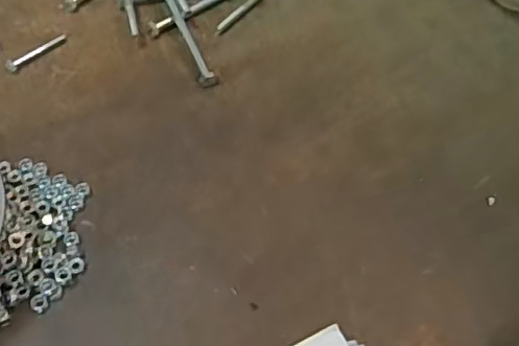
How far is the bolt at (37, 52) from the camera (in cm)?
63.5
